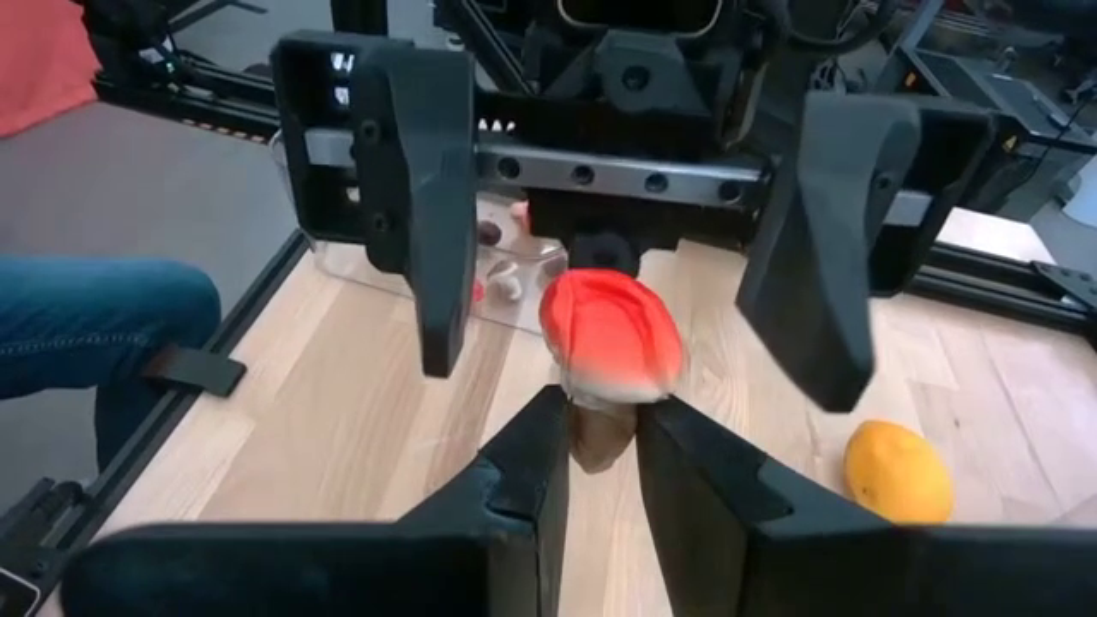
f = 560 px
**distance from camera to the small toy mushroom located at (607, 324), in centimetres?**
9.2

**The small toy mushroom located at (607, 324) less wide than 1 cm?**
No

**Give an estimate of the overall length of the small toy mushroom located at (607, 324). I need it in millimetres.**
30

